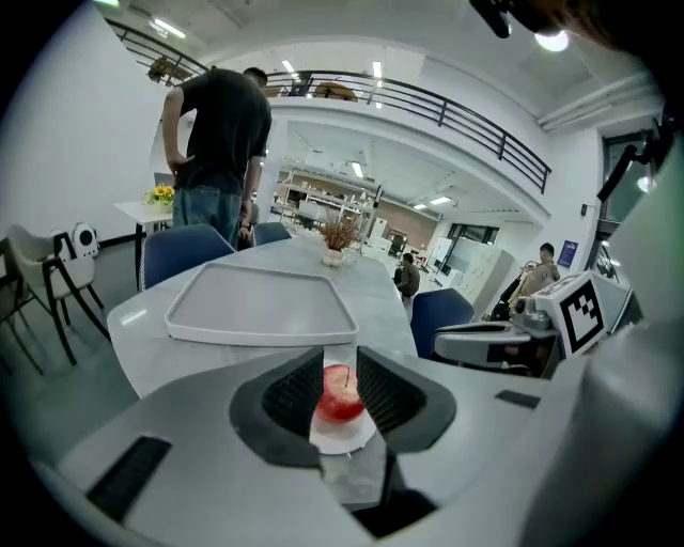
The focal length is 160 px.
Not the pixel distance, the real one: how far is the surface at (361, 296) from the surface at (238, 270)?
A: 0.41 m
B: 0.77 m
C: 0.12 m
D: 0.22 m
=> A: 0.41 m
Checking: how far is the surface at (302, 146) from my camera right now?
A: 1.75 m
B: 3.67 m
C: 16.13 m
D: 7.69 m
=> B: 3.67 m
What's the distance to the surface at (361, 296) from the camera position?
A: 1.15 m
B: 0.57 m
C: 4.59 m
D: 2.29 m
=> B: 0.57 m
